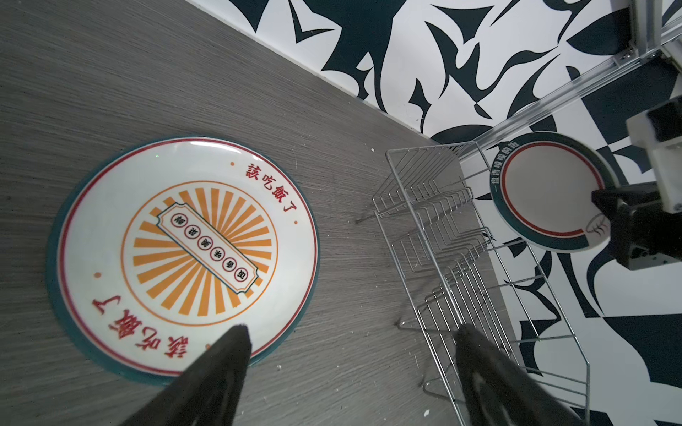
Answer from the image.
Operator: What's the camera's distance to pixel (506, 291)? No need to be exact. Write numbers in words.
Robot: sixty-four centimetres
Operator: Based on this photo, what's the distance between pixel (394, 404) and pixel (345, 229)? No need to be exact. Write numbers in words.
Robot: twenty-one centimetres
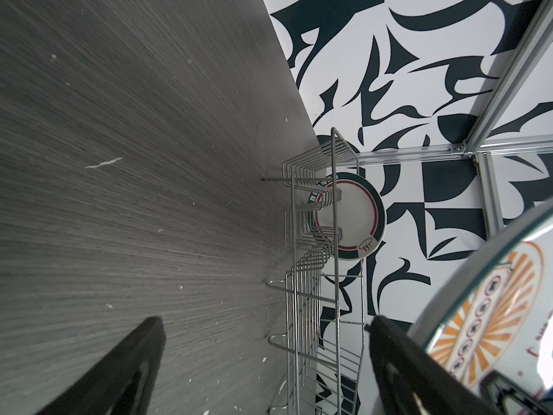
Operator: What's the camera's distance to pixel (279, 87)? No need to be exact. Write numbers in words.
Robot: forty-two centimetres
Operator: Based on this photo, what's the distance between pixel (4, 316) and pixel (310, 217)? No need to be exact. Write numbers in words.
Robot: fifty-three centimetres
